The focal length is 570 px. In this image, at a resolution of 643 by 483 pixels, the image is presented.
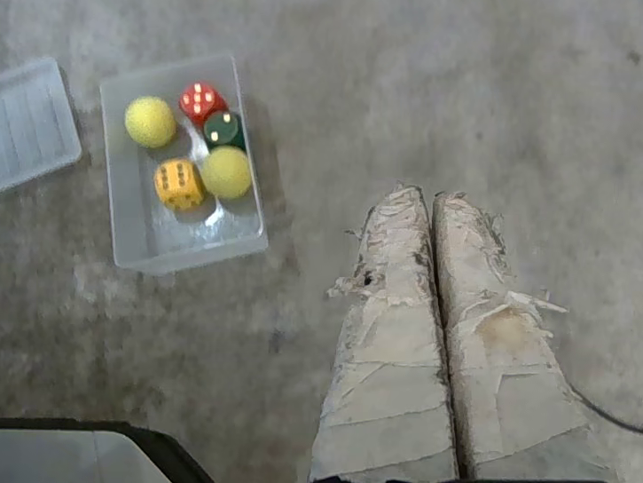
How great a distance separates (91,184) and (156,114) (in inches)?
5.47

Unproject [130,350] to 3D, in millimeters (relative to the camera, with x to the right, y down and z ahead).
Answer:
(-234, 135, 732)

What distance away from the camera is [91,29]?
906 millimetres

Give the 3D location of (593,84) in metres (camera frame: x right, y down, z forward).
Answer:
(0.379, -0.218, 0.764)

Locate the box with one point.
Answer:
(191, 247)

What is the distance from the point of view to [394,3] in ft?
2.791

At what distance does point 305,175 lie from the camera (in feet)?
2.550

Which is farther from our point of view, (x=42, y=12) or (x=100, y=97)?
(x=42, y=12)

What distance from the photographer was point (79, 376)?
0.730 m

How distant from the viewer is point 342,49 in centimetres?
83.6

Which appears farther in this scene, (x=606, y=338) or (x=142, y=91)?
(x=142, y=91)

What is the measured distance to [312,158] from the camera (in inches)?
30.86

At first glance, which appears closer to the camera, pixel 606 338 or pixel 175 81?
pixel 606 338

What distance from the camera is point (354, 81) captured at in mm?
816

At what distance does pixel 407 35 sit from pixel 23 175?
573mm

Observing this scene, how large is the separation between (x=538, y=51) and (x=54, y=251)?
2.360ft

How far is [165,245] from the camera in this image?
0.768 metres

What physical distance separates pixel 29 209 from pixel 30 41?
0.929ft
